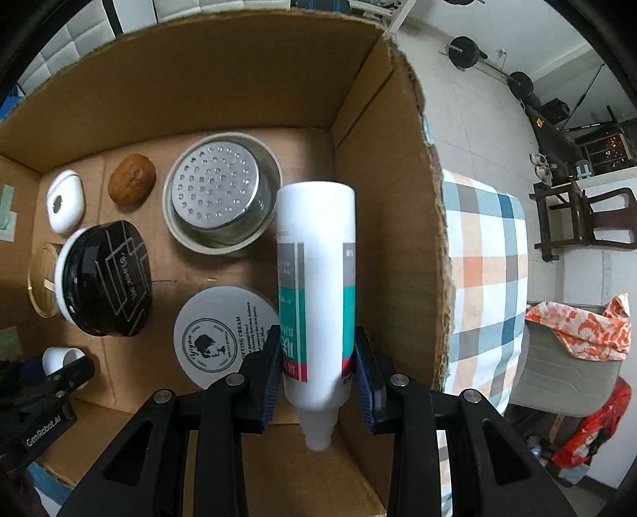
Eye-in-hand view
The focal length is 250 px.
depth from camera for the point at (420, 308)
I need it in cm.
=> 8.8
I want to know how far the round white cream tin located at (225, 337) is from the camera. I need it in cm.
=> 12.7
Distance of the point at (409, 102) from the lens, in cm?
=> 7.8
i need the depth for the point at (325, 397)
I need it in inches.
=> 3.8
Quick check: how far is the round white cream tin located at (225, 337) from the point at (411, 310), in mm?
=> 97
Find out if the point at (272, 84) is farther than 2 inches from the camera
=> Yep
